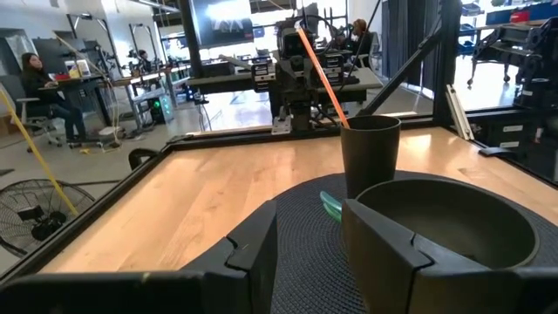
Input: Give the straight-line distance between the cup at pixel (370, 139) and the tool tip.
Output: 10.0 inches
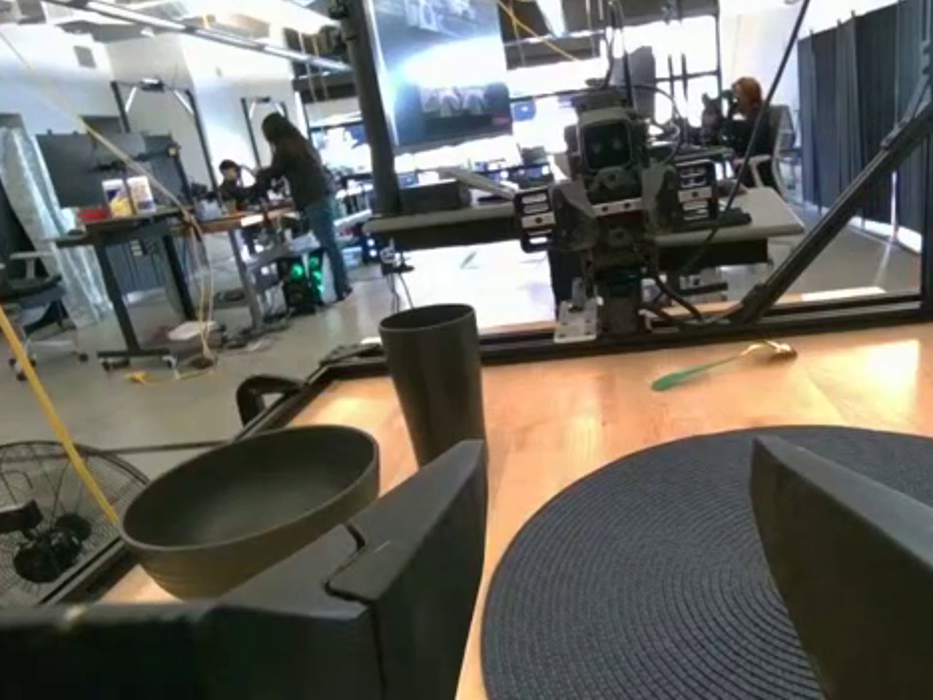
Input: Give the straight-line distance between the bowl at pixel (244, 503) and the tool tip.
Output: 16.3 inches
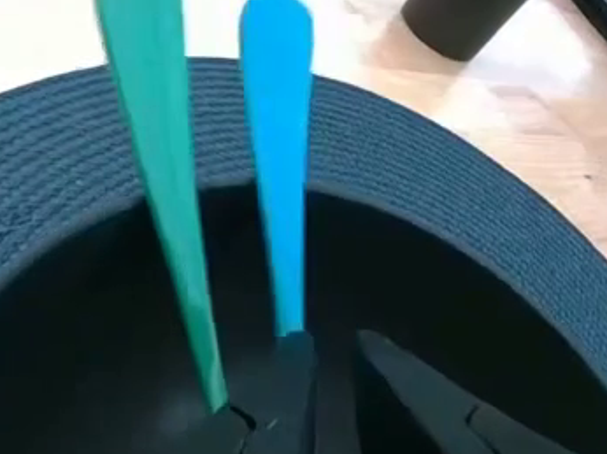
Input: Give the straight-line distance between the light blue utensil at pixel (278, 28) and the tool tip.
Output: 2.5 inches
